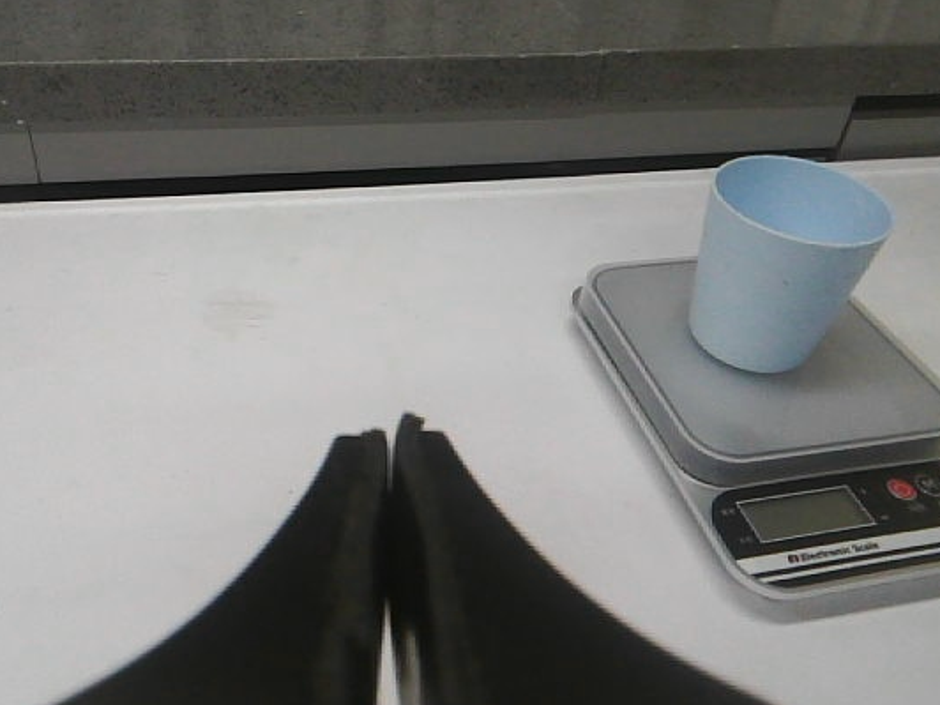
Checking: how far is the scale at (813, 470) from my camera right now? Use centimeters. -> ~38.5 cm.
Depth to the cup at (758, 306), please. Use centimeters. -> ~38.8 cm.
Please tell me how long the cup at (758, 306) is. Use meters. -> ~0.100 m.
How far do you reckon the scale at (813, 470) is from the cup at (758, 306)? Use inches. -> ~3.0 in.
